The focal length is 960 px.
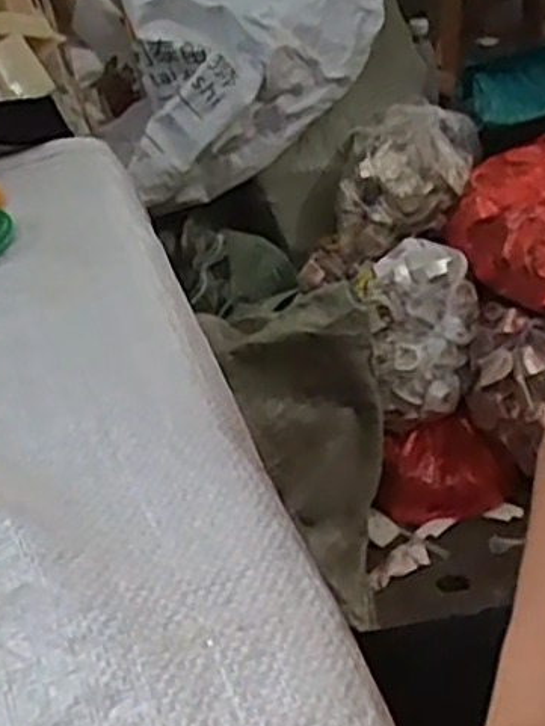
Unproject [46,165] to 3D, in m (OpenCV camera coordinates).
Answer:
(-0.130, -0.113, 0.544)

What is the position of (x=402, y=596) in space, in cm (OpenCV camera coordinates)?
(15.6, 28.2, 116.0)

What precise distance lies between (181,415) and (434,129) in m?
1.048

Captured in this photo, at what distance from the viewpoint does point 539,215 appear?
1.181 metres

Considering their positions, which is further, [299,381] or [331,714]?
[299,381]

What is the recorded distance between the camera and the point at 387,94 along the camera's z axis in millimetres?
1512

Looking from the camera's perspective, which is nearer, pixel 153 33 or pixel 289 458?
pixel 289 458

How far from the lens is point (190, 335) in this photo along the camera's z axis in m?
0.433

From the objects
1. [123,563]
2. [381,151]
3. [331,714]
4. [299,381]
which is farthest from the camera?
[381,151]

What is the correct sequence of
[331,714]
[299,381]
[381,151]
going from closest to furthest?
[331,714] < [299,381] < [381,151]

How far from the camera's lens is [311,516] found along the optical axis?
1.115 meters

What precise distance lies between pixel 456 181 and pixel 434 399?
0.316 metres

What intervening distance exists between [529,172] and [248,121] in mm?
379

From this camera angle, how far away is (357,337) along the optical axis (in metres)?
1.018

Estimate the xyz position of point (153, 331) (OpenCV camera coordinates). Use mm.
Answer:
(-54, -14, 429)

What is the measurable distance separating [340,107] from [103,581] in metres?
1.177

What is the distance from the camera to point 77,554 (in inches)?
12.61

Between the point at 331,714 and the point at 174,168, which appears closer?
the point at 331,714

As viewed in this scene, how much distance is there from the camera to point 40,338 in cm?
41.9

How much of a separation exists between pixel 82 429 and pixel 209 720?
136 mm

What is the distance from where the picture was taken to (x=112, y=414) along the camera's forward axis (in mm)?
382

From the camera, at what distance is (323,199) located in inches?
54.21

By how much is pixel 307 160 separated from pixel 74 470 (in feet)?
3.467
